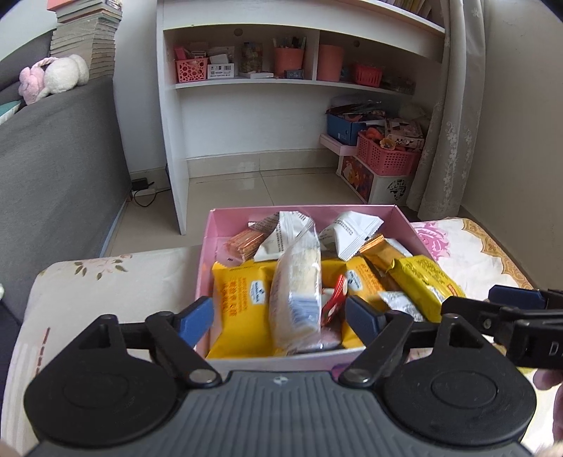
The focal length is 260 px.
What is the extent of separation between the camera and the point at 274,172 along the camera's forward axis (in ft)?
3.900

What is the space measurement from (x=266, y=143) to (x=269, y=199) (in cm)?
29.0

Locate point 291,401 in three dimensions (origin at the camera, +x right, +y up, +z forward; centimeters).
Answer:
(0.3, -3.7, 5.2)

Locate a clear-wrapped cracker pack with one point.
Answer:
(297,295)

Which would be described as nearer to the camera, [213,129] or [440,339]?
[440,339]

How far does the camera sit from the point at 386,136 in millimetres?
817

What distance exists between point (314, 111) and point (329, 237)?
97.5cm

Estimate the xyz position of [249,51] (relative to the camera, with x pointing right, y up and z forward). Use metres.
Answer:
(-0.108, 0.682, 0.769)

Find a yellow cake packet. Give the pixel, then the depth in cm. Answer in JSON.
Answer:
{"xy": [241, 308], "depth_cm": 21.4}

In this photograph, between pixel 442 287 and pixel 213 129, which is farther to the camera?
pixel 213 129

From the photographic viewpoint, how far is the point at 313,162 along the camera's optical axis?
1225mm

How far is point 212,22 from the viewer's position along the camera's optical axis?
44.6 centimetres

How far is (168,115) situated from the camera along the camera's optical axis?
0.593 metres

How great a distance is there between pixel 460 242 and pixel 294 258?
321mm

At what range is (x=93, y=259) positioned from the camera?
29.5cm

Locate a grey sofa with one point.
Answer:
[53,169]

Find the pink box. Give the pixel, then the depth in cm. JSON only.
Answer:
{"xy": [258, 214], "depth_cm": 32.5}

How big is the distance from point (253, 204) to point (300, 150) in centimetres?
39.2

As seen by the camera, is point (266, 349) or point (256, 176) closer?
point (266, 349)

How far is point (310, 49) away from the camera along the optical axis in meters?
0.752

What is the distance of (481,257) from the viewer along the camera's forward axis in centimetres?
33.8

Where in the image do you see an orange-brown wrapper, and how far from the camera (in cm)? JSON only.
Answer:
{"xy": [246, 243], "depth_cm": 29.2}
